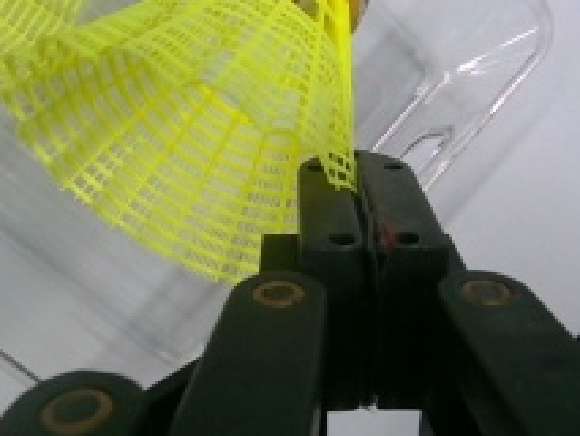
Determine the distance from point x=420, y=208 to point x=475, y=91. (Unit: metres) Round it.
0.15 m
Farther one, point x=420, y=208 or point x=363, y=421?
point x=363, y=421
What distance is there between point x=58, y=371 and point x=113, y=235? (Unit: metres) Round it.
0.05 m
